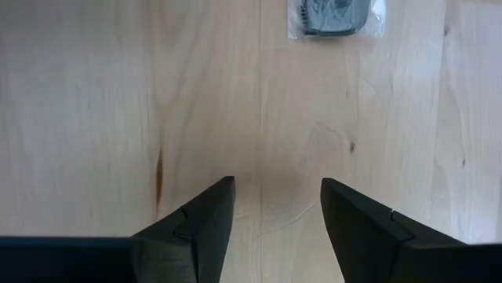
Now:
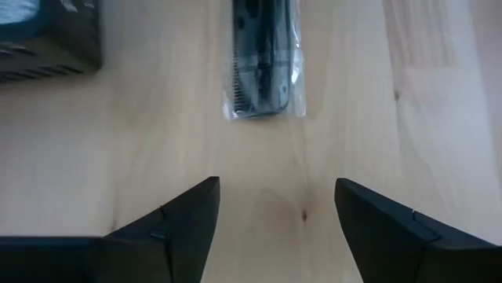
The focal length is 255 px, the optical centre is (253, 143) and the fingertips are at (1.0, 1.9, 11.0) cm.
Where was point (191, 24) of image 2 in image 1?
out of view
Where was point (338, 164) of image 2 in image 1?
[385, 100]
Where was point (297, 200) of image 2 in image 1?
[347, 133]
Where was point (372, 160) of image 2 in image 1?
[414, 99]
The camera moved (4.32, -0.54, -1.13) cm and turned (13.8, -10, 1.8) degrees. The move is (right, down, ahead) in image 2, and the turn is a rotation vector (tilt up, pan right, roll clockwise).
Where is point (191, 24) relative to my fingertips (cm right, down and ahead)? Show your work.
In image 1: out of view, so can't triangulate
Depth by eye ~ 12.7 cm
Right of the camera = (x - centre x) * depth / focal length = (191 - 253) * 12.7 / 255 = -3.1 cm
Down from the camera = (y - centre y) * depth / focal length = (24 - 143) * 12.7 / 255 = -5.9 cm
Offset = (right, down, depth) - fingertips = (-3.1, -5.9, 12.7) - (1.0, 1.9, 11.0) = (-4.1, -7.8, 1.7) cm
Would closing now pinch that exact spot? no
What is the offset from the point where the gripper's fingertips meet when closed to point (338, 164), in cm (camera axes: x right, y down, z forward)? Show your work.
In image 1: (385, 100)
Lens distortion: small
With the camera's turn undone = (385, 100) rotated by (-13.8, 10, -1.8) degrees = (445, 155)
Disparity in x = 445 - 338 = 107 px
Pixels from centre = 445 - 253 = 192 px
Depth = (focal length * move right - pixels from centre * move ahead) / disparity = (255 * 4.32 - 192 * (-1.13)) / 107 = (1101.6 - (-216.96)) / 107 = 1318.56 / 107 = 12.3 cm
Right of the camera = (x - centre x) * depth / focal length = (338 - 253) * 12.3 / 255 = 4.1 cm
Down from the camera = (y - centre y) * depth / focal length = (164 - 143) * 12.3 / 255 = 1.0 cm
Offset = (right, down, depth) - fingertips = (4.1, 1.0, 12.3) - (1.0, 1.9, 11.0) = (3.1, -0.9, 1.3) cm
Would closing now pinch that exact spot? no
